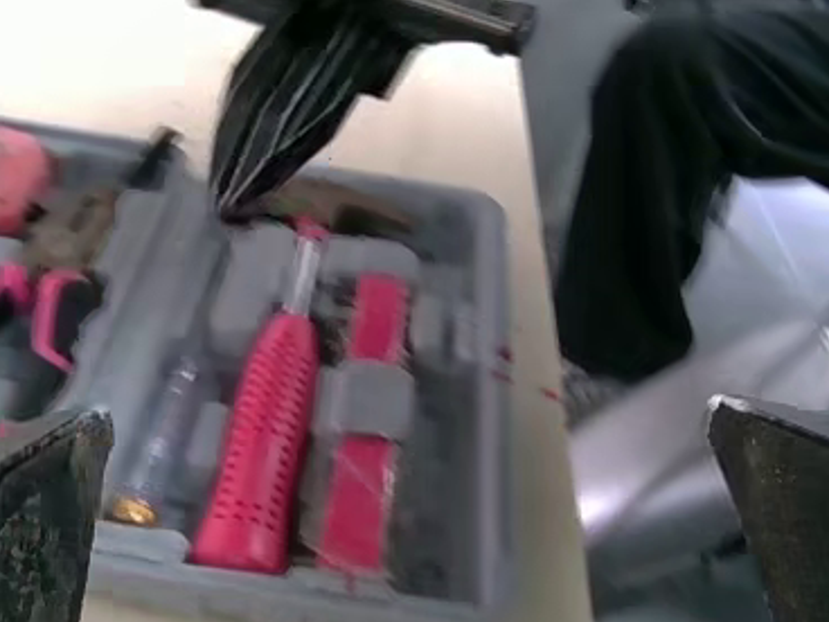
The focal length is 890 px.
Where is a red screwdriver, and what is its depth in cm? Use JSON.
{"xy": [251, 505], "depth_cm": 22.7}
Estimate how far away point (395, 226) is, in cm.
34.0
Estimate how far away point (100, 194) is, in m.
0.328
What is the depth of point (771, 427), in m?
0.092
